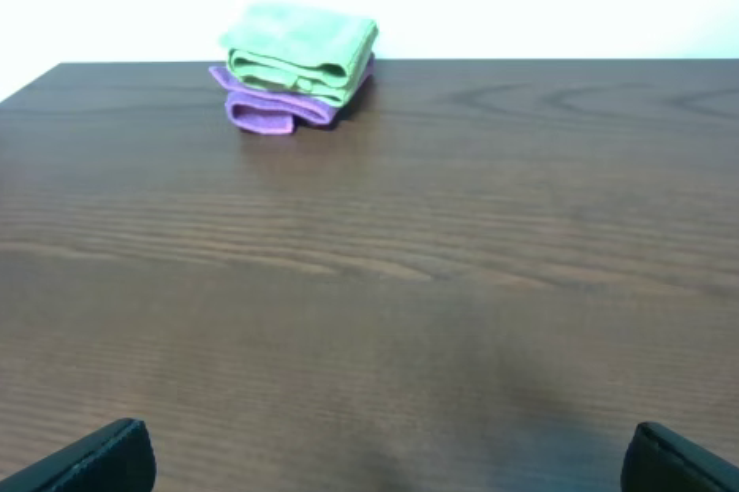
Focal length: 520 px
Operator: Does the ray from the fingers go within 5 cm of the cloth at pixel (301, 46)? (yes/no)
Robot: No
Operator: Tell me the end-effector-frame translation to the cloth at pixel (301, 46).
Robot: 7.3 cm to the left, 4.8 cm up, 42.4 cm forward
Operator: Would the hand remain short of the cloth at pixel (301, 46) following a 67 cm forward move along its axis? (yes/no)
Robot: No
